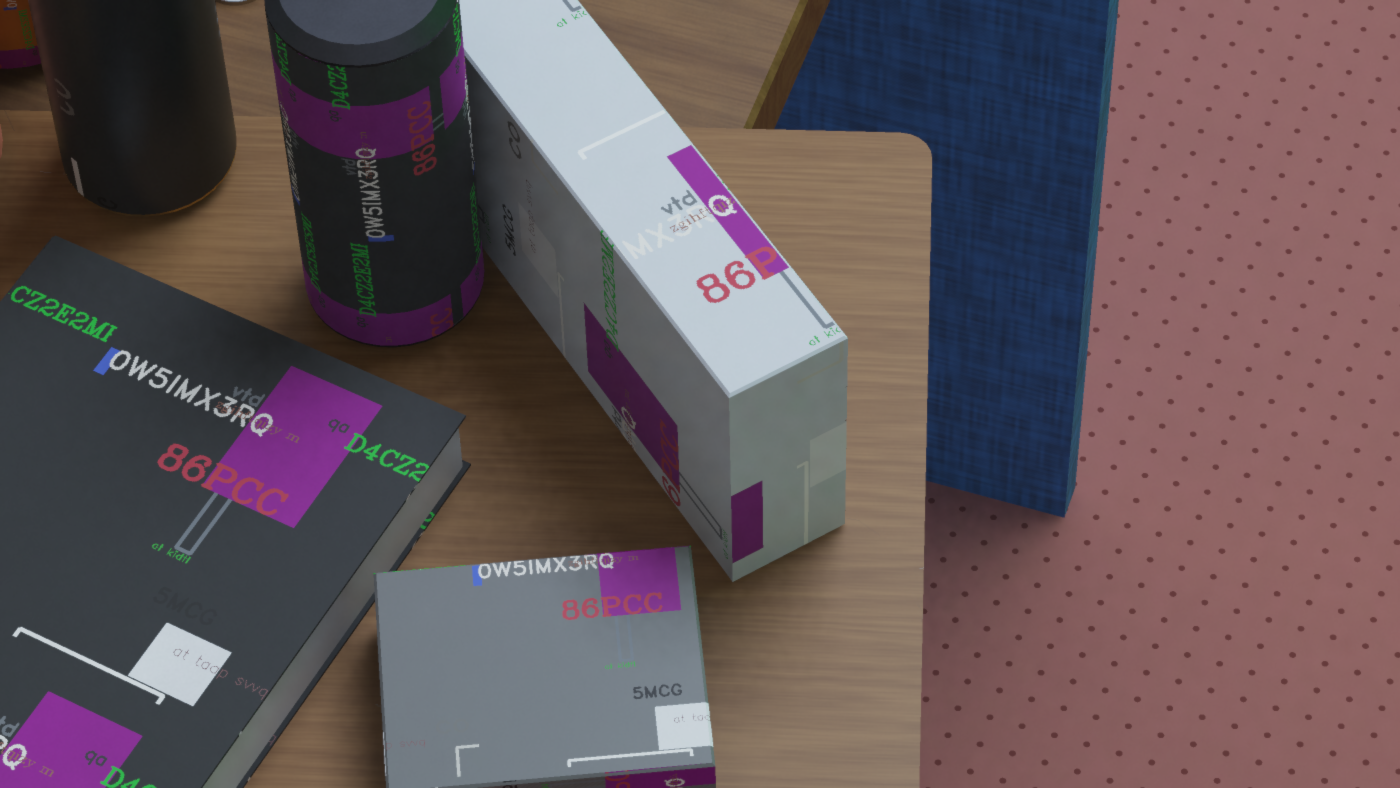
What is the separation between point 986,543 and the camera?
2.235m

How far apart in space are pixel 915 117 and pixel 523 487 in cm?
81.0

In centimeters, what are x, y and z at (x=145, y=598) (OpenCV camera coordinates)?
(-15.3, 5.6, 120.2)

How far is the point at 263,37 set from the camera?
135.8cm

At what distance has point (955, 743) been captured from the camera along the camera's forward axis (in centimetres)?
216.4

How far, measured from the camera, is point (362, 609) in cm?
122.6

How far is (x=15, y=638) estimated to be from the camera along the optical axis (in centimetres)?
119.4

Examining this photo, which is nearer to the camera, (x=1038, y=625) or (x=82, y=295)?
(x=82, y=295)

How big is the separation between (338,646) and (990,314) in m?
0.950

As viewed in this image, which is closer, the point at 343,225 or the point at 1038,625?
the point at 343,225

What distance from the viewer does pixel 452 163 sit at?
1.228 m

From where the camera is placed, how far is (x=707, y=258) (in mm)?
1187

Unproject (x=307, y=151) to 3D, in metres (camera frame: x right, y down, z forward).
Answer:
(-0.109, -0.068, 1.216)

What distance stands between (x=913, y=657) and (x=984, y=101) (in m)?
0.821

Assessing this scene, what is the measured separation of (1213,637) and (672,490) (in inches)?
39.27

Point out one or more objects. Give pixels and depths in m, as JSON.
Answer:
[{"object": "box", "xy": [655, 283], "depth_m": 1.182}]

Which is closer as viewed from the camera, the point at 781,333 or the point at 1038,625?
the point at 781,333

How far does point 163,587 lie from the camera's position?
1204 millimetres
